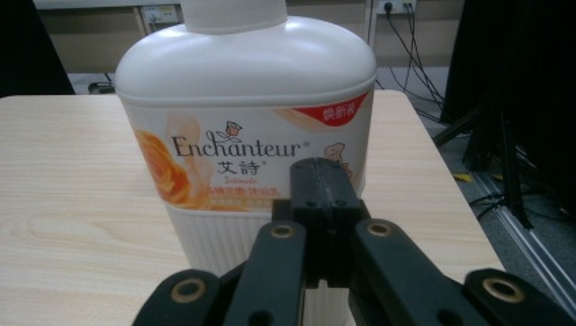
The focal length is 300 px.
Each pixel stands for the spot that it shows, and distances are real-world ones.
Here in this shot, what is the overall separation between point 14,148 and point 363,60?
1.730 ft

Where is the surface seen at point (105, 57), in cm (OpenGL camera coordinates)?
(-106.2, 61.4, -170.9)

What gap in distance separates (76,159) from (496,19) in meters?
1.35

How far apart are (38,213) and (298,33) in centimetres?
35.0

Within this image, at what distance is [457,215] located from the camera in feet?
0.90

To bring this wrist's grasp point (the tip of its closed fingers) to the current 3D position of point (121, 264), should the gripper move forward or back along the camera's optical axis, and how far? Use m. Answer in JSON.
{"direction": "forward", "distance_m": 0.137}

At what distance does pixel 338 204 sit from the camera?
0.255 ft

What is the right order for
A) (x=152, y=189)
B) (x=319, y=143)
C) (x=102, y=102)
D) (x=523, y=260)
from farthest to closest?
1. (x=523, y=260)
2. (x=102, y=102)
3. (x=152, y=189)
4. (x=319, y=143)

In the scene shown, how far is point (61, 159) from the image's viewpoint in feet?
1.29

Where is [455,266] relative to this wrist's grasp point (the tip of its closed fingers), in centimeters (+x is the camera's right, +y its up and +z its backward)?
(12.3, -7.5, -11.7)

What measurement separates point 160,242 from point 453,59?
1344 mm

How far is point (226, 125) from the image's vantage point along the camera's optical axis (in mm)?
103

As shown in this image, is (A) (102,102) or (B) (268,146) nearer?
(B) (268,146)

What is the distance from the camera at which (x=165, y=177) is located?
11.9 centimetres

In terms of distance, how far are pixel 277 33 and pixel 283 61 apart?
1.1 centimetres

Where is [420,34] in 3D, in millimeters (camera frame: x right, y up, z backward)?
(668, 646, -1476)

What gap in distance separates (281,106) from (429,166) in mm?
291

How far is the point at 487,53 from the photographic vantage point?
1.15 m

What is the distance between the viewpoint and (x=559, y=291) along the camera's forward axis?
88.5cm

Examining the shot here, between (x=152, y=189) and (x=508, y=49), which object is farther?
(x=508, y=49)

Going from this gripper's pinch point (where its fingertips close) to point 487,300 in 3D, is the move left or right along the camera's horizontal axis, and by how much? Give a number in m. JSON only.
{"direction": "right", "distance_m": 0.026}

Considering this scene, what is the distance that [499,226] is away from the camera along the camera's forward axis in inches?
43.12

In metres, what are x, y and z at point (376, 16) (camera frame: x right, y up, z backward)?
(0.445, 0.727, -1.461)

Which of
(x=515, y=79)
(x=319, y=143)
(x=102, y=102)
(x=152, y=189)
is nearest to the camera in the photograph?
(x=319, y=143)

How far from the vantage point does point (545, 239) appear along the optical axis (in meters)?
1.03

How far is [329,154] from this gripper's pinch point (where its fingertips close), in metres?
0.02

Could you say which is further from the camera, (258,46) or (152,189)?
(152,189)
